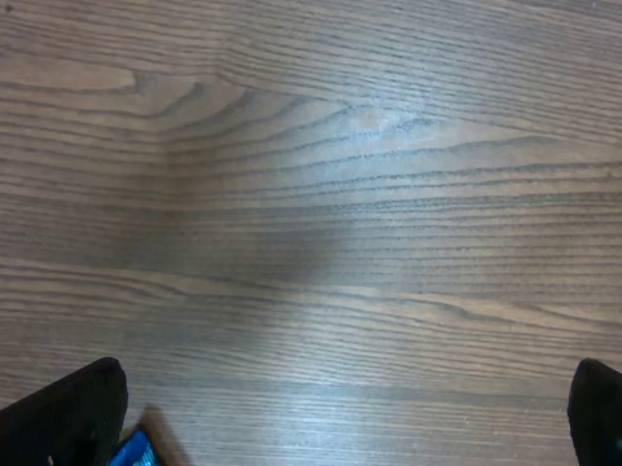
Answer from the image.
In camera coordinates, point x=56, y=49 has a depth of 25.2cm.
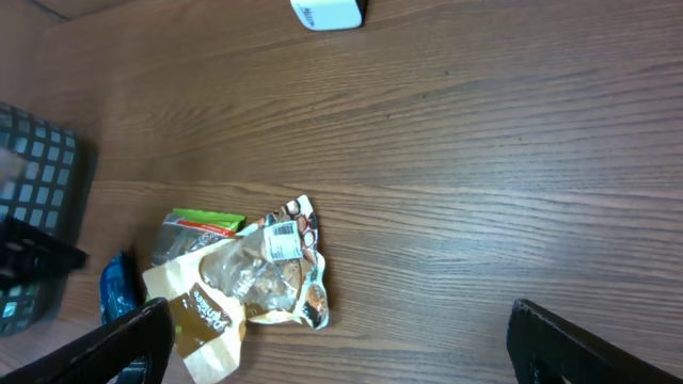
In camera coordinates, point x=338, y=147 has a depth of 42.9cm.
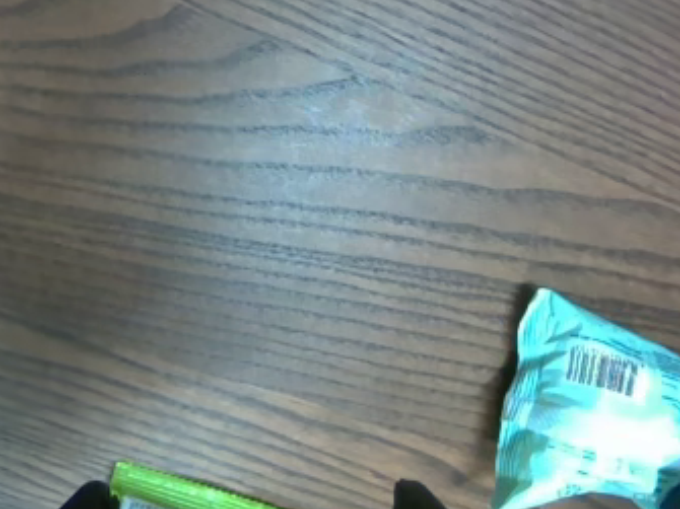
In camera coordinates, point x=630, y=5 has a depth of 26.1cm.
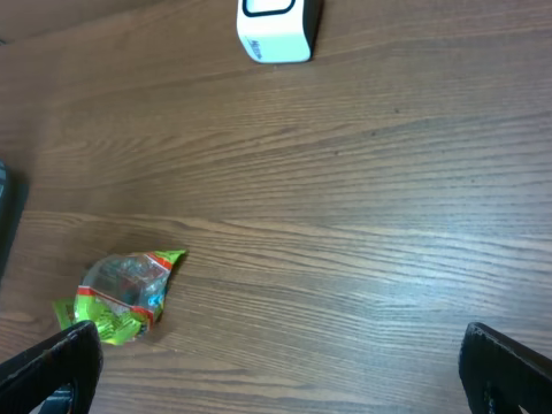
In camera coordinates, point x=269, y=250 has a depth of 42.9cm.
